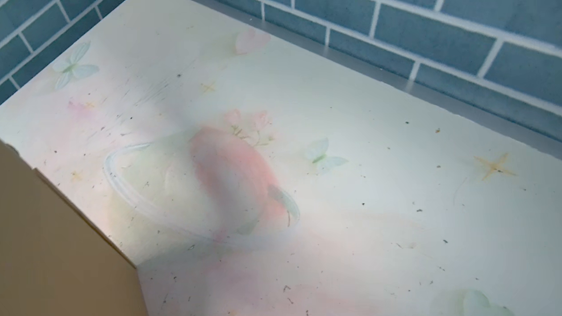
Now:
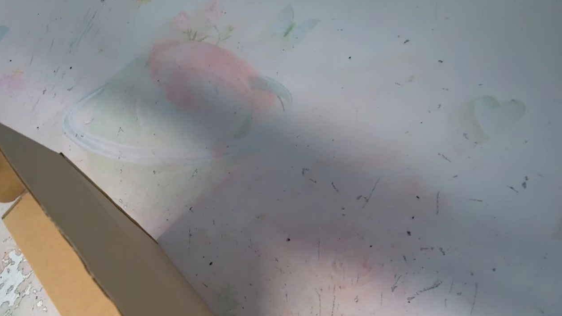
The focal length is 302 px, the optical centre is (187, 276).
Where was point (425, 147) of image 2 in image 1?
out of view
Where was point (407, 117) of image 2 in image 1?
[397, 279]
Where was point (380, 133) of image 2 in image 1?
[367, 283]
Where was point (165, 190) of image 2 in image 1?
[160, 252]
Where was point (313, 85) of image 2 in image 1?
[321, 215]
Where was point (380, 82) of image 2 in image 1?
[383, 237]
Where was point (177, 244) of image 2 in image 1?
[150, 305]
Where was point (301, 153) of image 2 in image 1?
[289, 270]
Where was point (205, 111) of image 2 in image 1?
[221, 198]
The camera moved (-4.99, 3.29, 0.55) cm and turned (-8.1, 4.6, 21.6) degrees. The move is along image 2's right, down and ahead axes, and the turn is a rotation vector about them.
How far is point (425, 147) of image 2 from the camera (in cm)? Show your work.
In image 1: out of view, so can't triangulate
Depth by eye ~ 25.8 cm
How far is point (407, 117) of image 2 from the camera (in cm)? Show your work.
In image 1: (397, 279)
Lens distortion: small, but non-square pixels can throw off triangulation
Depth by eye ~ 26.6 cm
